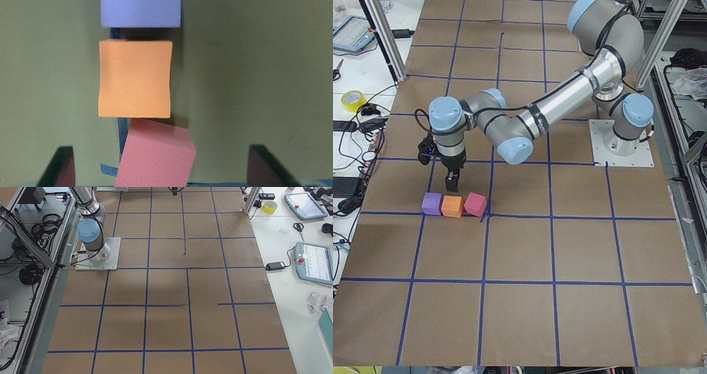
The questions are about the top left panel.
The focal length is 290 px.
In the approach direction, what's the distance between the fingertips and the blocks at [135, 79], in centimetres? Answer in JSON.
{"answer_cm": 7.4}
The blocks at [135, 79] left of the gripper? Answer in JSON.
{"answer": true}
